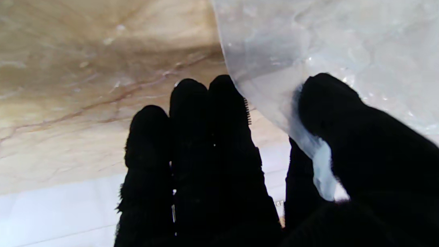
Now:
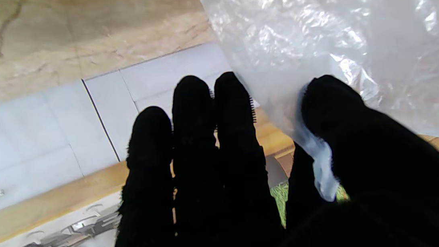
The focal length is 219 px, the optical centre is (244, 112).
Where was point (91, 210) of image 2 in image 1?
out of view
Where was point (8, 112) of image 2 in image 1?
[106, 182]
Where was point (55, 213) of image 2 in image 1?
out of view
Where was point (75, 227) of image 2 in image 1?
out of view
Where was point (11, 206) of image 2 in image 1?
out of view
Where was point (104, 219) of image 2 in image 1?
out of view
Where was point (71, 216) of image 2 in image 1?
out of view
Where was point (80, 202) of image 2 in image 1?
out of view
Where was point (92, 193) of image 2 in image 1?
out of view
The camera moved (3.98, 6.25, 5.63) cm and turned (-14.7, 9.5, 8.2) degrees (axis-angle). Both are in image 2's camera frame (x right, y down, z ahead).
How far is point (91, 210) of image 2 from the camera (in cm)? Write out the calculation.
Match in image 1: out of view, so can't triangulate
Estimated depth ≈ 30.9 cm
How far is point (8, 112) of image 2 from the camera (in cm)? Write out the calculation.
Match in image 1: (106, 182)
Lens distortion: too large to triangulate
Estimated depth ≈ 28.7 cm
